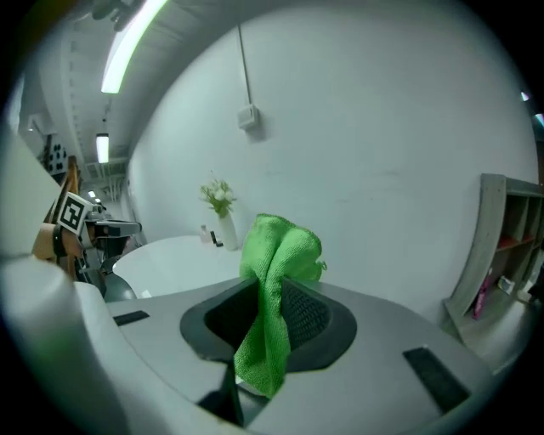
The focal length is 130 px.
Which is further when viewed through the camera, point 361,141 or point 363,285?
point 363,285

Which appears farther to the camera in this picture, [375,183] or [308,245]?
[375,183]

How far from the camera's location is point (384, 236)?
38.6cm

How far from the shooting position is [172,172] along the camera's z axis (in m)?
0.898

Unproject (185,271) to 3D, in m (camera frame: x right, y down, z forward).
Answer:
(-0.352, 0.225, 0.439)

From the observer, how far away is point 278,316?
0.311 ft

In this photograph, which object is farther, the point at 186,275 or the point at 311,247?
the point at 186,275

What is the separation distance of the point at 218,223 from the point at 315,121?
577 mm

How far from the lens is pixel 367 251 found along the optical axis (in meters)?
0.425

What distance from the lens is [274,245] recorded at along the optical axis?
0.117 metres

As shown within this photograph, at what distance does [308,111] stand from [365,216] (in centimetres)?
44.3

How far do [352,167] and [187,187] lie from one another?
1.005 metres

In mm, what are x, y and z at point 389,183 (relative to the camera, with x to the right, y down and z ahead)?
(401, -110, 344)

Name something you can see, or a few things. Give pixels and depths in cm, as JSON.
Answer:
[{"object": "green cloth", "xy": [274, 290], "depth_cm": 10.1}]

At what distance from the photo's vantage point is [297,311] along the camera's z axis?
0.253 feet

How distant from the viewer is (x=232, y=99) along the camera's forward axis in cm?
50.4

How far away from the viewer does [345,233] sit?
1.488ft

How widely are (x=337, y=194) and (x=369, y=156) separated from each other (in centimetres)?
17.3
